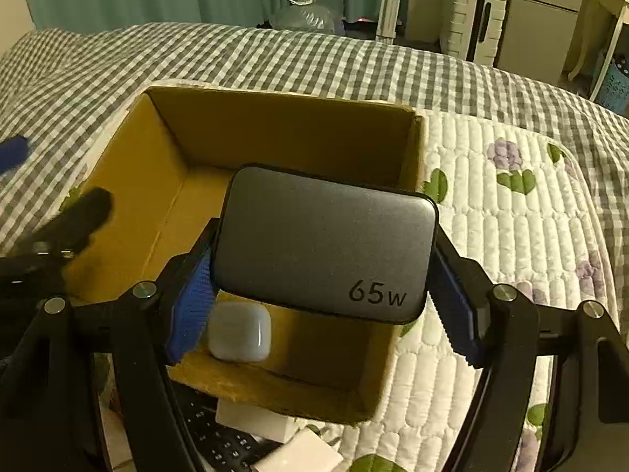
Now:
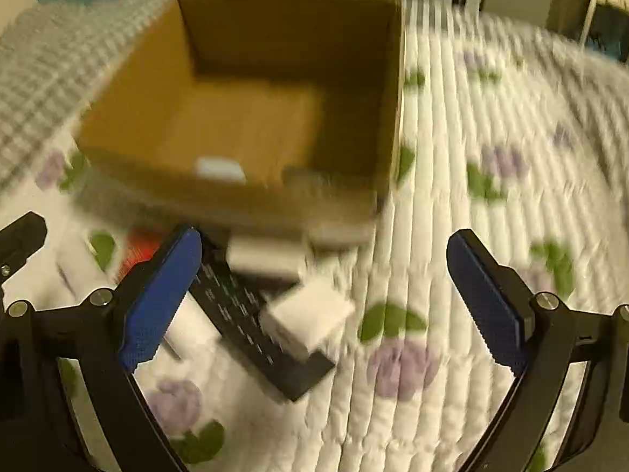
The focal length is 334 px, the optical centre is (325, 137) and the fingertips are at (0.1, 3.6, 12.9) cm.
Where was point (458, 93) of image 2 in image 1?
[484, 203]
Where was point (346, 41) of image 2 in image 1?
[354, 153]
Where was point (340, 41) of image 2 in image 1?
[347, 152]
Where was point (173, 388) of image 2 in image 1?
out of view
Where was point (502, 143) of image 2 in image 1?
[526, 276]
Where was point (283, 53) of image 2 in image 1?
[279, 157]
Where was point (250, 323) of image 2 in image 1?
[241, 465]
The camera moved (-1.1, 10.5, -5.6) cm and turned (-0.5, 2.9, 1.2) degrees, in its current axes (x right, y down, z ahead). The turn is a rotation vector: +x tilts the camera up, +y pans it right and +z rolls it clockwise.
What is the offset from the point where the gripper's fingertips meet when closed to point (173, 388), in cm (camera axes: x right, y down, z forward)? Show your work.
In image 1: out of view, so can't triangulate
Estimated depth ≈ 16.5 cm
Right of the camera ≈ -10.6 cm
Down from the camera ≈ 17.6 cm
Offset = (right, down, depth) − fingertips = (-10.6, 17.6, 16.5) − (0.1, 3.6, 12.9) = (-10.7, 14.0, 3.6) cm
Would closing now pinch that exact spot? no
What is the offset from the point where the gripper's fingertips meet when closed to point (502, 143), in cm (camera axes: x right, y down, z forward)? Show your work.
In image 1: (526, 276)
Lens distortion: too large to triangulate
Estimated depth ≈ 28.1 cm
Right of the camera ≈ 16.6 cm
Down from the camera ≈ 0.6 cm
Offset = (right, down, depth) − fingertips = (16.6, 0.6, 28.1) − (0.1, 3.6, 12.9) = (16.5, -3.0, 15.2) cm
Would closing now pinch that exact spot? no
